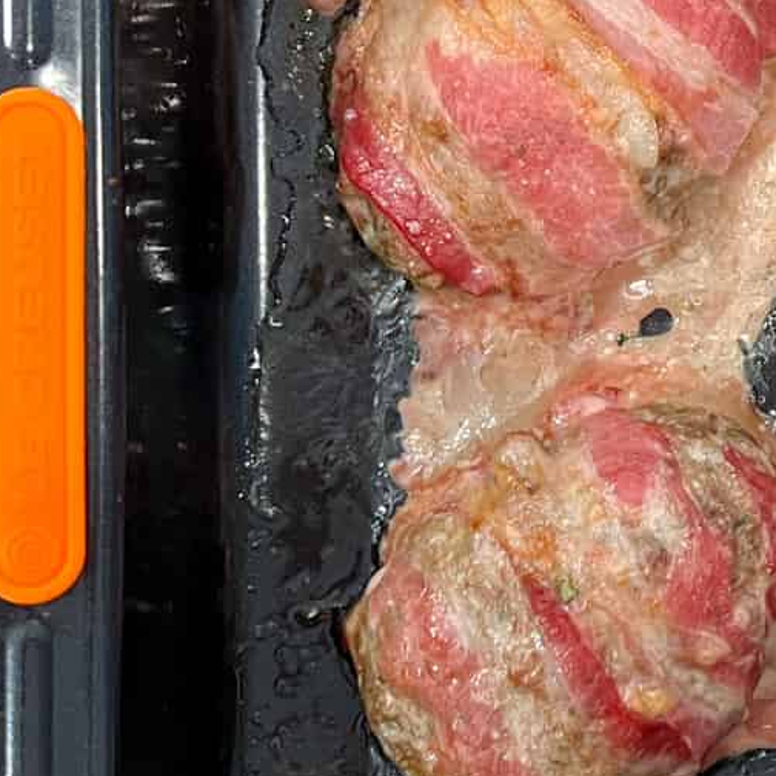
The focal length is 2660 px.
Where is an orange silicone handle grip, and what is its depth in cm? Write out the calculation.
Pixel: (30, 347)
Edges: (30, 88), (30, 602)
Apparent size = 602 − 88 = 514 px
Actual size ≈ 7.9 cm
Depth = focal length × actual size / apparent size = 2660 × 7.9 / 514 = 40.9 cm
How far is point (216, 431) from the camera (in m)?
0.46
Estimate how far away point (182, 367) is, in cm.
44.7
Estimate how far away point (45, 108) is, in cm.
40.7
